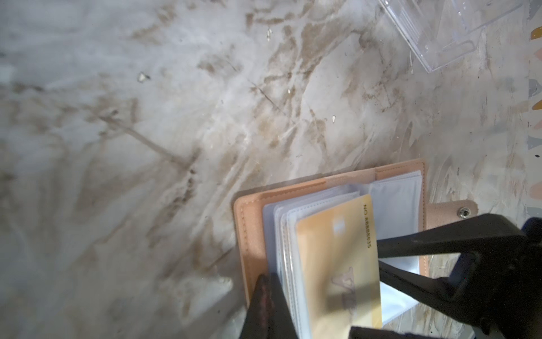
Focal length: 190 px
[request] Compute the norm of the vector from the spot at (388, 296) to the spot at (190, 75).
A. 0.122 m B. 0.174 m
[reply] B. 0.174 m
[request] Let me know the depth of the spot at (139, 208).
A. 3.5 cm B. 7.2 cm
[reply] B. 7.2 cm
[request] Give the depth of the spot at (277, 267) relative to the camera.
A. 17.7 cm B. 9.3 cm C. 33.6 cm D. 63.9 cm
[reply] B. 9.3 cm
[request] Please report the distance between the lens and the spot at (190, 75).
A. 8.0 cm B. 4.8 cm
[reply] A. 8.0 cm
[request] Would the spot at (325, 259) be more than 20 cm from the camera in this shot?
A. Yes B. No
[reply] B. No
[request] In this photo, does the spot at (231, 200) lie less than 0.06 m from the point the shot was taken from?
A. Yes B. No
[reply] B. No
